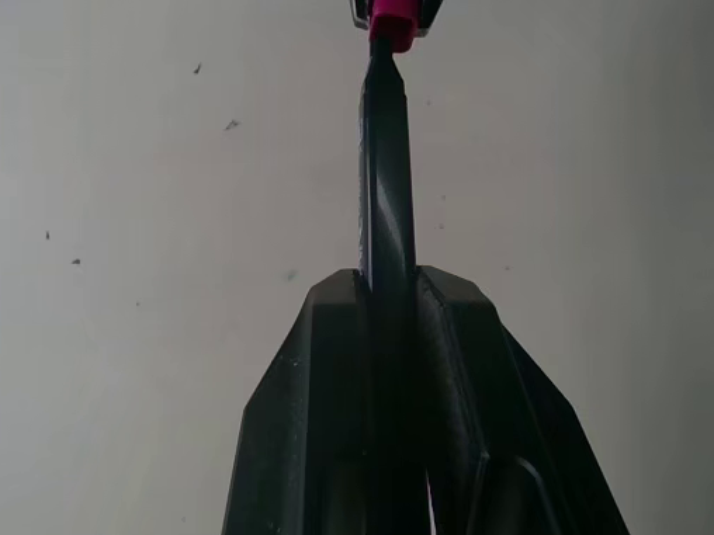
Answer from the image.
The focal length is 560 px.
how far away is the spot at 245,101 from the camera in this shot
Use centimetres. approximately 20.2 centimeters
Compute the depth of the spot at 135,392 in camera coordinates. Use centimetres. approximately 14.8 centimeters
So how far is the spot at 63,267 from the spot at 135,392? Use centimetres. approximately 5.6 centimeters
